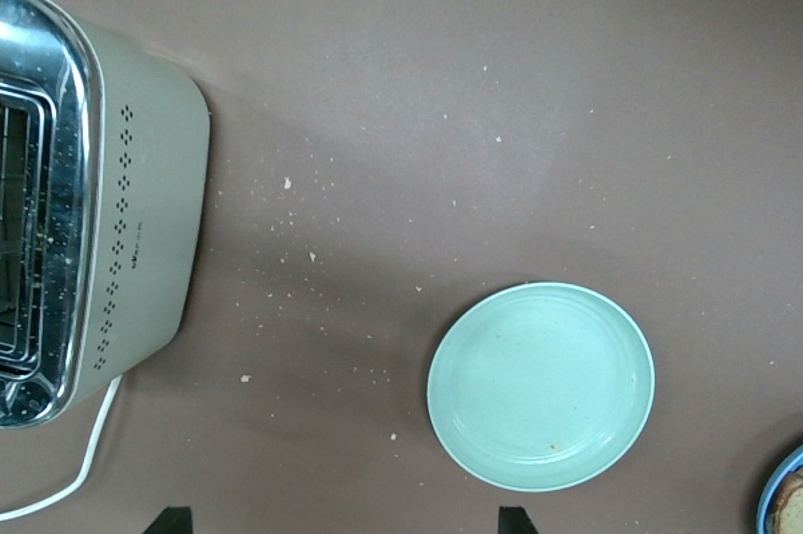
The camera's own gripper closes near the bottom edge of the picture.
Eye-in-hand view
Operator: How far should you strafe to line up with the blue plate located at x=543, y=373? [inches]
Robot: 6.2 inches right
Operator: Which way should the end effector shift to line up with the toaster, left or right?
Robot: left
